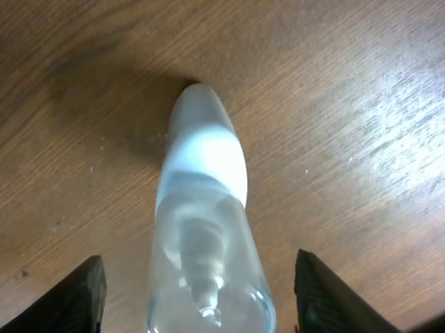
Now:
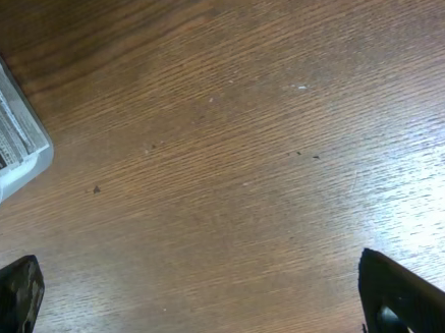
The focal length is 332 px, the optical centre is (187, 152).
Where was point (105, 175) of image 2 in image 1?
[26, 259]
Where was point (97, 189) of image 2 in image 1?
[25, 273]
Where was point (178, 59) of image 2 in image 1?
[46, 143]
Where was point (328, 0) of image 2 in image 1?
[159, 52]
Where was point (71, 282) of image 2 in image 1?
out of view
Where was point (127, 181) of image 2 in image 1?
[49, 259]
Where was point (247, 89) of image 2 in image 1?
[120, 150]
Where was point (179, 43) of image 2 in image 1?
[41, 128]
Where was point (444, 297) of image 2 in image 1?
on the gripper
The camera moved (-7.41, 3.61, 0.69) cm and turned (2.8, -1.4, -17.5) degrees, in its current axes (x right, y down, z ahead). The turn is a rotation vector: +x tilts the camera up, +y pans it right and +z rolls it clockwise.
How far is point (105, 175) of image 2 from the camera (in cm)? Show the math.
Same point in image 1: (26, 259)
Lens distortion: small
Corrected for the turn = (26, 259) rotated by (-2.8, 1.4, 17.5) degrees = (7, 223)
Disparity in x = 7 - 105 = -98 px
Pixels from centre = 7 - 187 = -180 px
Depth = (focal length * move right - pixels from centre * move ahead) / disparity = (332 * (-7.41) - (-180) * 0.69) / (-98) = (-2460.12 - (-124.2)) / (-98) = -2335.92 / (-98) = 23.8 cm
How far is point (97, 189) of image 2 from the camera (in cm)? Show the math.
Same point in image 1: (25, 273)
Lens distortion: small
Corrected for the turn = (25, 273) rotated by (-2.8, 1.4, 17.5) degrees = (1, 236)
Disparity in x = 1 - 97 = -96 px
Pixels from centre = 1 - 187 = -186 px
Depth = (focal length * move right - pixels from centre * move ahead) / disparity = (332 * (-7.41) - (-186) * 0.69) / (-96) = (-2460.12 - (-128.34)) / (-96) = -2331.78 / (-96) = 24.3 cm
